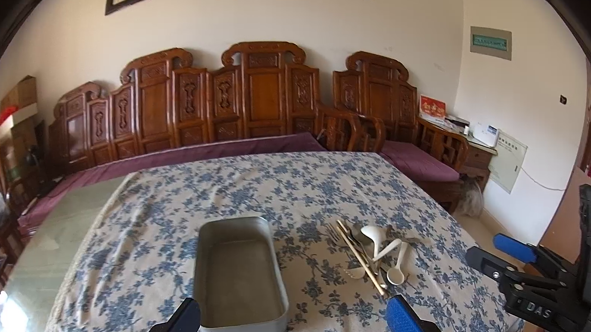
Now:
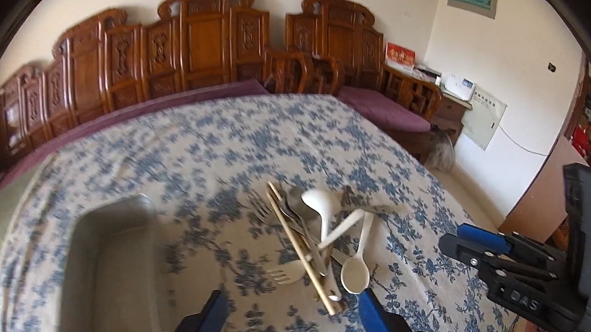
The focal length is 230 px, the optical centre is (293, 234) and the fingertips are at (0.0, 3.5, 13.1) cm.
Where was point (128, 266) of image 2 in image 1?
[242, 264]
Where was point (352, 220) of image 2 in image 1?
[393, 245]
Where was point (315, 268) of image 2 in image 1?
[371, 270]
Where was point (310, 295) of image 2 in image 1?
[368, 287]
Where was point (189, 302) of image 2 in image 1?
[291, 287]
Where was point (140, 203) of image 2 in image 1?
[255, 222]
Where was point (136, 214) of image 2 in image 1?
[252, 230]
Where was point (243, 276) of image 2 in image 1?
[326, 274]
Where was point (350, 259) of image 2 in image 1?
[392, 268]
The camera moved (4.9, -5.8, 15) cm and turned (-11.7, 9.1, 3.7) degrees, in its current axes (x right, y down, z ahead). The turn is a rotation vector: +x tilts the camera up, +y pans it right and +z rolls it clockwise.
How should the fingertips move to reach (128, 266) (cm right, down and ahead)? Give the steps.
In image 1: (242, 264)
Lens distortion: too large to triangulate
Estimated depth ~ 22.3 cm
Right of the camera ~ -19.8 cm
Down from the camera ~ 4.0 cm
Offset = (right, down, depth) - fingertips = (-19.8, 4.0, 22.3) - (0.0, 3.5, 13.1) = (-19.8, 0.5, 9.2) cm
Between the fingers? no
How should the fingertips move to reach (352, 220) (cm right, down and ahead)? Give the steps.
In image 1: (393, 245)
Lens distortion: too large to triangulate
Estimated depth ~ 27.5 cm
Right of the camera ~ 7.3 cm
Down from the camera ~ -1.7 cm
Offset = (right, down, depth) - fingertips = (7.3, -1.7, 27.5) - (0.0, 3.5, 13.1) = (7.3, -5.2, 14.4) cm
Between the fingers? no
